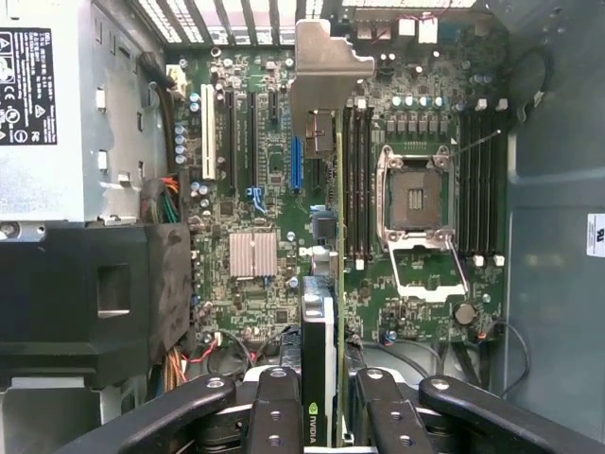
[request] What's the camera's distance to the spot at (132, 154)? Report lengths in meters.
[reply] 0.280m.
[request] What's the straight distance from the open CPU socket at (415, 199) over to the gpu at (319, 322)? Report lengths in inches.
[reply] 10.6in.
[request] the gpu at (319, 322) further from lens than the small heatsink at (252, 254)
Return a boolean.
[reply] False
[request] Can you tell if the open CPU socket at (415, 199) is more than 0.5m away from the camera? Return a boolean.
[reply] False
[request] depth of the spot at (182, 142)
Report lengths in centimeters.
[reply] 34.7cm.
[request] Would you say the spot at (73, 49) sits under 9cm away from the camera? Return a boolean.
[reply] False
